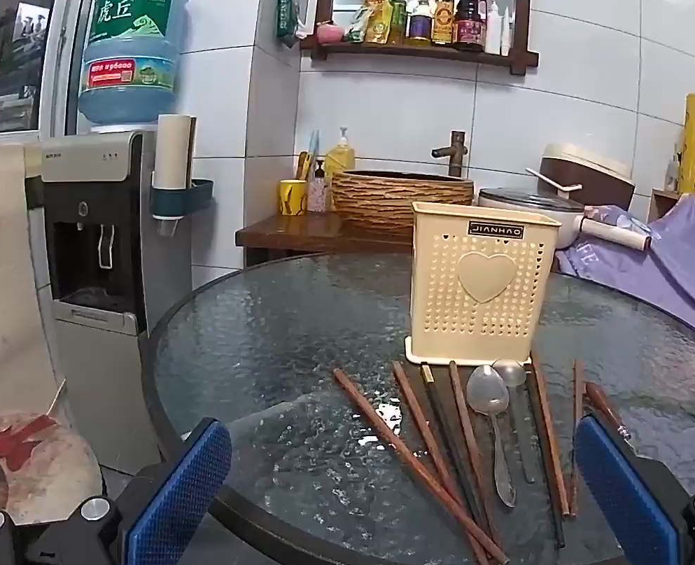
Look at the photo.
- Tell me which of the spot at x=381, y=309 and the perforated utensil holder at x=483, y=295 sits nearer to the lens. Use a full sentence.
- Of the spot at x=381, y=309 and the perforated utensil holder at x=483, y=295, the camera is closer to the perforated utensil holder at x=483, y=295.
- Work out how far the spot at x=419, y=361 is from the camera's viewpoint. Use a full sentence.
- Measured from the camera, the spot at x=419, y=361 is 42.8 cm away.
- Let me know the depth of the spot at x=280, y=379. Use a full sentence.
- From the lens, the spot at x=280, y=379 is about 39.5 cm away.
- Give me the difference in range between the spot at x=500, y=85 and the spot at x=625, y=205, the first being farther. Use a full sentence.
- Relative to the spot at x=625, y=205, the spot at x=500, y=85 is further back by 17.8 cm.
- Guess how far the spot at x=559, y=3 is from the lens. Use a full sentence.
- The distance from the camera to the spot at x=559, y=3 is 112.1 cm.
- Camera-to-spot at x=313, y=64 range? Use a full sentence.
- The spot at x=313, y=64 appears at a camera distance of 134.4 cm.
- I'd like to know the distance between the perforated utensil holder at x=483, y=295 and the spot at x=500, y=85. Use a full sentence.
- The distance from the perforated utensil holder at x=483, y=295 to the spot at x=500, y=85 is 114.7 cm.
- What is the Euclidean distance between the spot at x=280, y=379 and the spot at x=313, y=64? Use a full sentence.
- Measured point to point, the spot at x=280, y=379 and the spot at x=313, y=64 are 126.6 cm apart.
